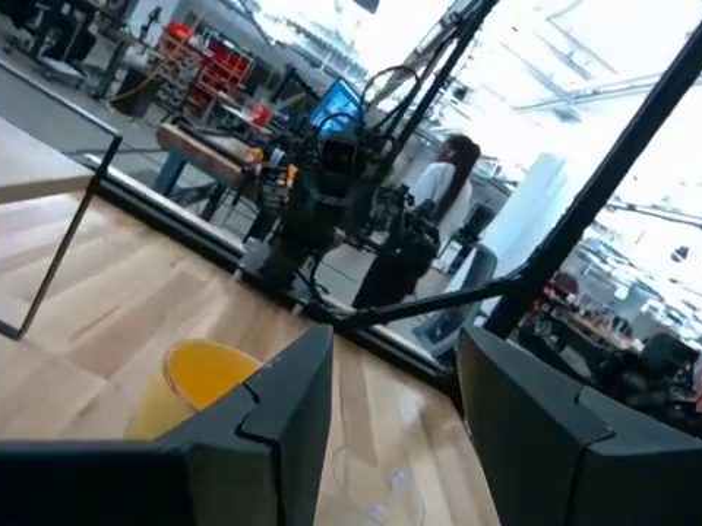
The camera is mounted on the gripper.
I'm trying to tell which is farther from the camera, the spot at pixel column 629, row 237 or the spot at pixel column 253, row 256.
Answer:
the spot at pixel column 629, row 237
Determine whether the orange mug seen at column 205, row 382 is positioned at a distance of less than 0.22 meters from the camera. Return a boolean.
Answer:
false
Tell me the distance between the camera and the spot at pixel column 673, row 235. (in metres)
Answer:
4.18 meters
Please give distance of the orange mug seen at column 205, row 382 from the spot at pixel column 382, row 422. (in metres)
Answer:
0.35 meters
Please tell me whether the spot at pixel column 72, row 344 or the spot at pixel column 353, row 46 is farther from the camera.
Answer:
the spot at pixel column 353, row 46
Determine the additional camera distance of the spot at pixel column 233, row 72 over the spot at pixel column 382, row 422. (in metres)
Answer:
3.25 meters
